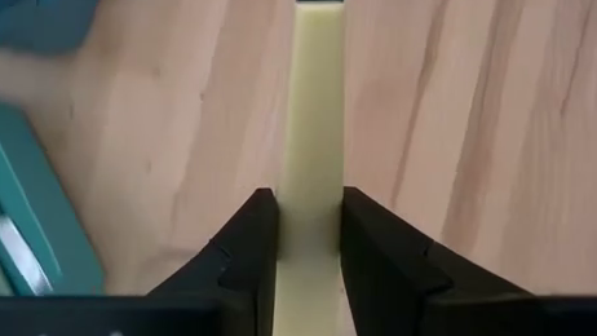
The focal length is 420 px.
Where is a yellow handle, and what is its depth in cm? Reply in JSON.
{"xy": [310, 181], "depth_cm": 9.5}
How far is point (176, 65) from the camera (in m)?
0.40
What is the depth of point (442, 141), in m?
0.36
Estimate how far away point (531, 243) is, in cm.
34.2
